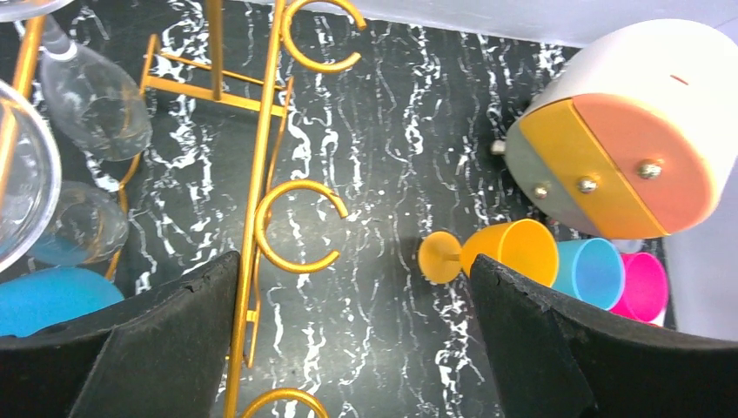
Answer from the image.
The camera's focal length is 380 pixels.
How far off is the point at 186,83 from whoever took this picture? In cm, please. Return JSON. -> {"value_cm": 44.6}
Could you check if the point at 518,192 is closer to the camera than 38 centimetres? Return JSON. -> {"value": false}
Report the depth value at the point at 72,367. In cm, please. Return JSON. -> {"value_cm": 6.1}
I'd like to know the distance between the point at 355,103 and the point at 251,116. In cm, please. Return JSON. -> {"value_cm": 14.3}
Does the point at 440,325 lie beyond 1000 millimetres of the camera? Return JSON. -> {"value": false}
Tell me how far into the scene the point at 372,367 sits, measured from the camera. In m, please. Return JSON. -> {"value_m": 0.495}
